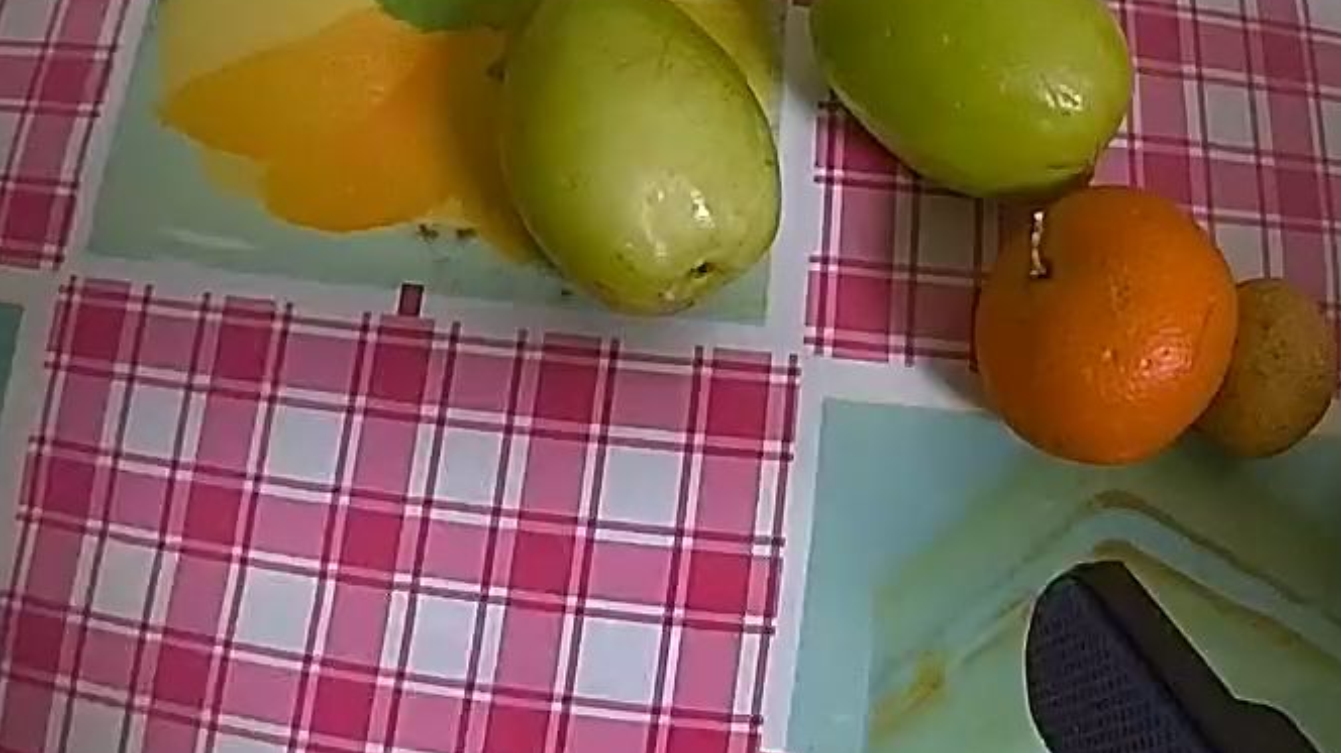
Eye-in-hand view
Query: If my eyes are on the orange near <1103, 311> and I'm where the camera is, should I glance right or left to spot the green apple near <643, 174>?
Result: Left
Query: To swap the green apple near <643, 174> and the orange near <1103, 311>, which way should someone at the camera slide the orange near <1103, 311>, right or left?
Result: Left
